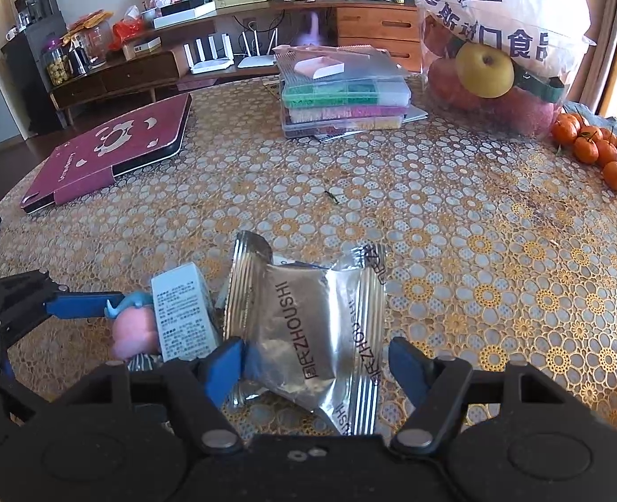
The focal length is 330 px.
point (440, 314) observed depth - 0.192m
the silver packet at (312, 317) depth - 0.145m
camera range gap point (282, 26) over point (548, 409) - 1.374m
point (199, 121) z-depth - 0.399m
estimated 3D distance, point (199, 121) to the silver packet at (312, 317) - 0.355m
